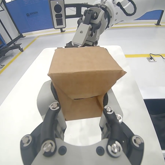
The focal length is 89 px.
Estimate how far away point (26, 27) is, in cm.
290.1
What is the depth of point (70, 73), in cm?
8.3
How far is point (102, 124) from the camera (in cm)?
9.1
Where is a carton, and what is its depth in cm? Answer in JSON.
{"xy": [83, 66], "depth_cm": 8.9}
